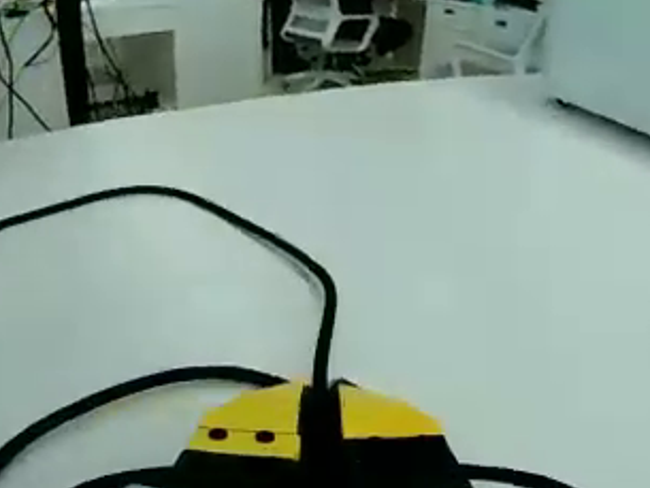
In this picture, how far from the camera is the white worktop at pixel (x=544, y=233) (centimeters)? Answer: 24.5 cm from the camera.
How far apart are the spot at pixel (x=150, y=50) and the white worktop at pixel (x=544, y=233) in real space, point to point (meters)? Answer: Close to 1.803 m.
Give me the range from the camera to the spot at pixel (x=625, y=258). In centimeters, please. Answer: The depth is 22.2 cm.
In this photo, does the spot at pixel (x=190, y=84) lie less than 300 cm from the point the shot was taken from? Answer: Yes
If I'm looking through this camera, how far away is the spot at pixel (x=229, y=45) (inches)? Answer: About 70.4 in.
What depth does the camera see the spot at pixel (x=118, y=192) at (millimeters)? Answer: About 252 mm.
